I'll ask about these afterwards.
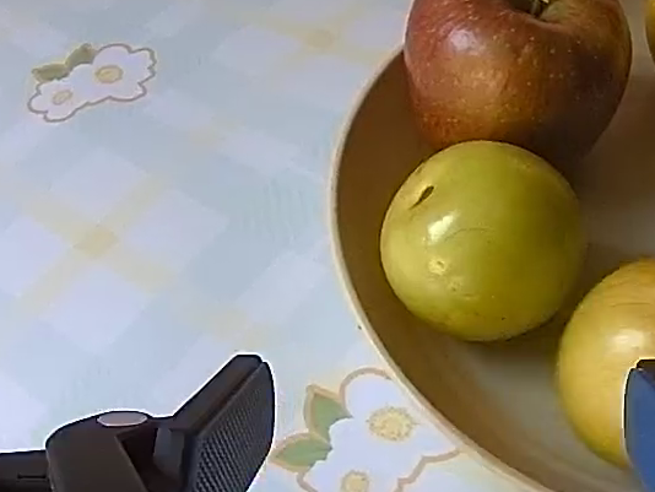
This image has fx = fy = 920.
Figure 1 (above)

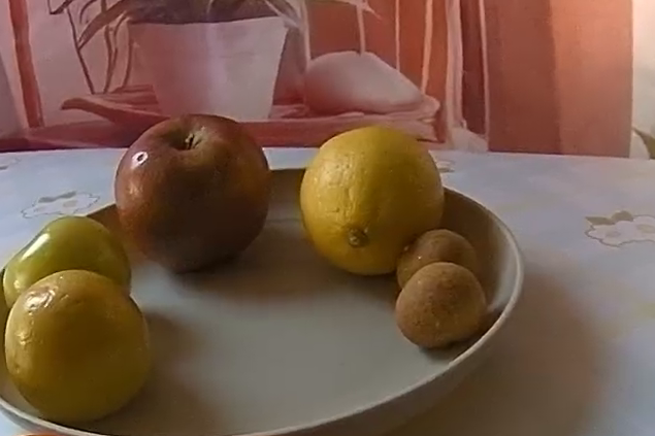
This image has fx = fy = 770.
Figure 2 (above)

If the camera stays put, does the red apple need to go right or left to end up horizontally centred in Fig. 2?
right
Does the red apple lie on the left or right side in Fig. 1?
right
